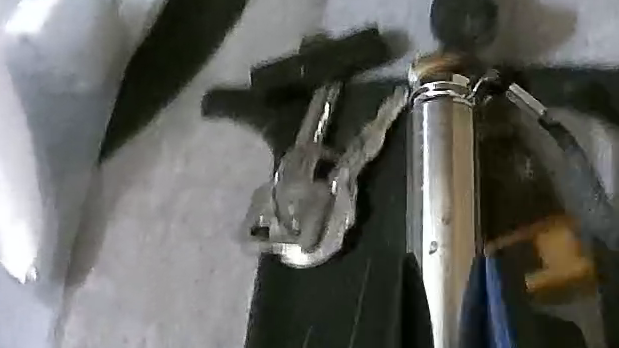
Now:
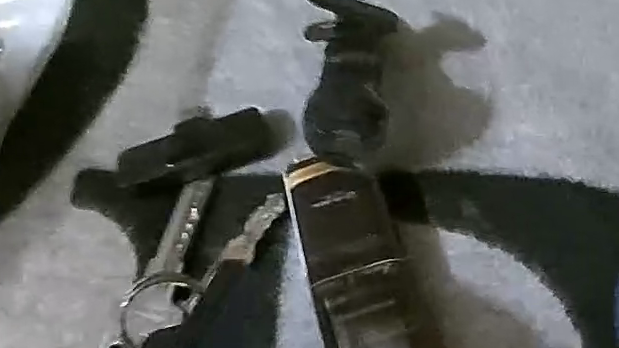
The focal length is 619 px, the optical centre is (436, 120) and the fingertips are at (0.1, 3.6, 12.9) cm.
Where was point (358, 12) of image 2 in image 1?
out of view
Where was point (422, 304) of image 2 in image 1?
[540, 166]
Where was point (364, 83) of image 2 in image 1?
out of view
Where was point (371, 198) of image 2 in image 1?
[492, 84]
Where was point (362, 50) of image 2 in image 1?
out of view
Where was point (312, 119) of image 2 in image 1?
[438, 15]
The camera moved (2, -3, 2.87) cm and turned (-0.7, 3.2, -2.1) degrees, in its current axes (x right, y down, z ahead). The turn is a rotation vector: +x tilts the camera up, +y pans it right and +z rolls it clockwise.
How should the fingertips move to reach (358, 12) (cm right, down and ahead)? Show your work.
In image 1: out of view, so can't triangulate
Estimated depth ≈ 16.3 cm
Right of the camera = (x - centre x) × depth / focal length = (358 - 436) × 16.3 / 619 = -2.1 cm
Down from the camera = (y - centre y) × depth / focal length = (12 - 120) × 16.3 / 619 = -2.8 cm
Offset = (right, down, depth) - fingertips = (-2.1, -2.8, 16.3) - (0.1, 3.6, 12.9) = (-2.2, -6.4, 3.4) cm
Would the fingertips close on that exact spot? no
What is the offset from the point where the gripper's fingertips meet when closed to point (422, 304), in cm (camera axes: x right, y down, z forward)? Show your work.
In image 1: (540, 166)
Lens distortion: small
Corrected for the turn = (540, 166) rotated by (0.7, -3.2, 2.1) degrees = (503, 161)
Disparity in y = 161 - 304 = -143 px
Pixels from centre = 161 - 120 = 41 px
Depth = (focal length × move down - pixels from centre × move ahead) / disparity = (619 × (-3) - 41 × 2.87) / (-143) = (-1857 - 117.67) / (-143) = -1974.67 / (-143) = 13.8 cm
Right of the camera = (x - centre x) × depth / focal length = (422 - 436) × 13.8 / 619 = -0.3 cm
Down from the camera = (y - centre y) × depth / focal length = (304 - 120) × 13.8 / 619 = 4.1 cm
Offset = (right, down, depth) - fingertips = (-0.3, 4.1, 13.8) - (0.1, 3.6, 12.9) = (-0.4, 0.5, 0.9) cm
Would the fingertips close on that exact spot? maybe
